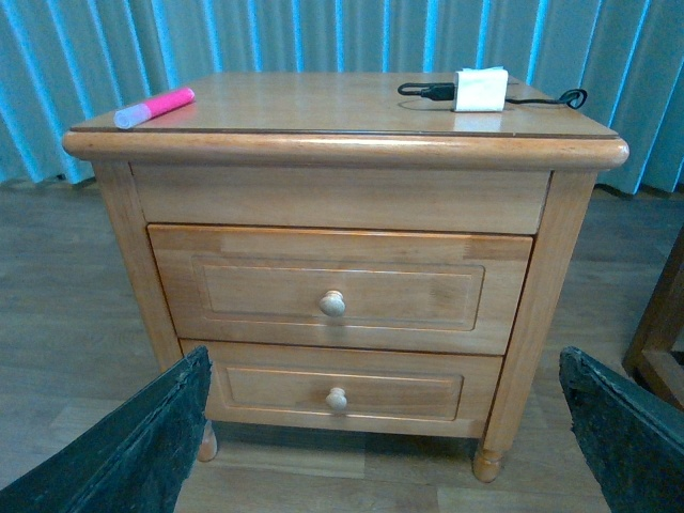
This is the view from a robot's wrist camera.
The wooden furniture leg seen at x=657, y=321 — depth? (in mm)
714 millimeters

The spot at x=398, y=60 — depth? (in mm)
1393 millimeters

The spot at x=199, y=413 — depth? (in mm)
93 millimeters

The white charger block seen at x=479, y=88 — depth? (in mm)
405 millimeters

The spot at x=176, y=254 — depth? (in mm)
432 millimeters

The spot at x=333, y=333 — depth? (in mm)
469 millimeters

